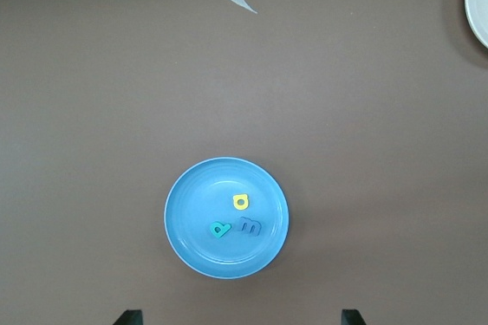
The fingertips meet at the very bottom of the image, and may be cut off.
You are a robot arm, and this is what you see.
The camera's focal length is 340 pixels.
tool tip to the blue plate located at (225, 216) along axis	38.8 centimeters
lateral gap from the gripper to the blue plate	5.4 centimeters left
